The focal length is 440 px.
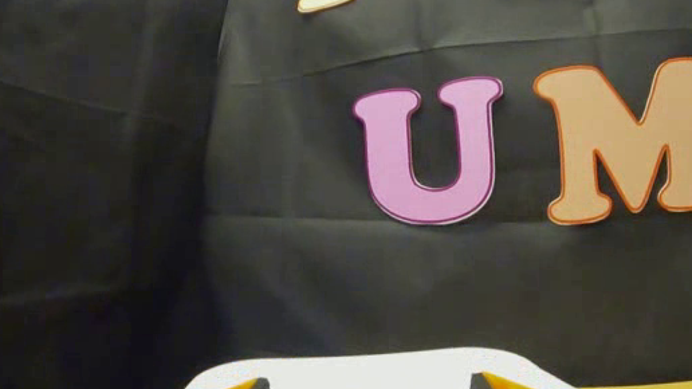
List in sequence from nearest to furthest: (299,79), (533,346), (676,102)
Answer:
(676,102) → (533,346) → (299,79)

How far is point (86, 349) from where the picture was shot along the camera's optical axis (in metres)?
0.614

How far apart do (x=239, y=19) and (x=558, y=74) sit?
76.6 cm

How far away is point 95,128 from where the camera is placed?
2.153 ft

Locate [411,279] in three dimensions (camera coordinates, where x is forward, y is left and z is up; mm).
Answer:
(766, -120, -181)

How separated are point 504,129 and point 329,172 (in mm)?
353

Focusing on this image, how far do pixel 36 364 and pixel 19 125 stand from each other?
1.436ft

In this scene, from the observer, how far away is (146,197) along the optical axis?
77.9cm

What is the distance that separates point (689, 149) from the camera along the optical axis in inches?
20.44

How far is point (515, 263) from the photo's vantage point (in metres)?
0.674

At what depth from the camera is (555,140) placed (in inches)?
25.02

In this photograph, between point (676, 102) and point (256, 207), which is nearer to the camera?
point (676, 102)

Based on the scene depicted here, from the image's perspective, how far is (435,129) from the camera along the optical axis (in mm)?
737

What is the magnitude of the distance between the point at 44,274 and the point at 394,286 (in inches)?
24.76

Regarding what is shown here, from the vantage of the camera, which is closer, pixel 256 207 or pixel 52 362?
pixel 52 362

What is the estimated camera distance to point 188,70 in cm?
87.0

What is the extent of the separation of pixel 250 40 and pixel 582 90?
746mm

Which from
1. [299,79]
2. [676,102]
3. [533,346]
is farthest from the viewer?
[299,79]

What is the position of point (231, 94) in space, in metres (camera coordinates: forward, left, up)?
(0.957, 0.275, 0.267)

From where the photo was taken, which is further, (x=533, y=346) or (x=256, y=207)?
(x=256, y=207)

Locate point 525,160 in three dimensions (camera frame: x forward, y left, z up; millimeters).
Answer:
(662, -300, 63)

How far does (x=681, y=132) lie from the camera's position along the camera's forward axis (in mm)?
523

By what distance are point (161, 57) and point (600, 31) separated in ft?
2.804
